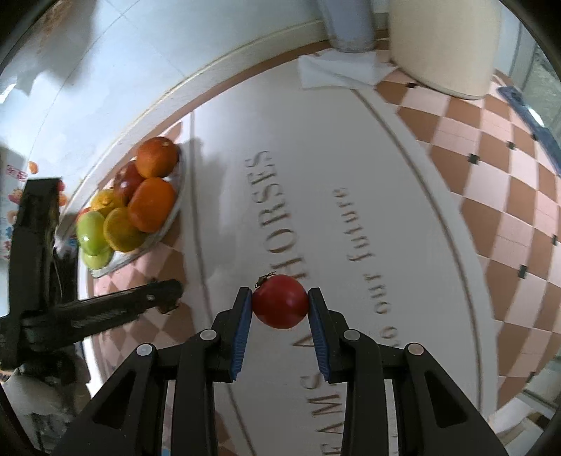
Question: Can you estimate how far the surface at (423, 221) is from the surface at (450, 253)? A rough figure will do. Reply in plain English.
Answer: I'd say 4 cm.

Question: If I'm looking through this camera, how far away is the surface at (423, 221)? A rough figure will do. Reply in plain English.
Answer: Roughly 15 cm from the viewpoint.

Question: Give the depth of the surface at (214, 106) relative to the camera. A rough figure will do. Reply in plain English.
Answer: The camera is 28 cm from the surface at (214, 106).

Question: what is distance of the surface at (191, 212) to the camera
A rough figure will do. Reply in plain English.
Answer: Its depth is about 23 cm.

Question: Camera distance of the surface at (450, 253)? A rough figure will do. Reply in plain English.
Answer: The camera is 13 cm from the surface at (450, 253).

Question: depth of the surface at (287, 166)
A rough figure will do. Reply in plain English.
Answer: I'd estimate 21 cm.

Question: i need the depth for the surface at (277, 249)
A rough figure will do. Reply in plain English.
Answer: Close to 19 cm.

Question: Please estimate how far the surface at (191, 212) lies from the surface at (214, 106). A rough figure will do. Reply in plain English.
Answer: Somewhere around 18 cm.

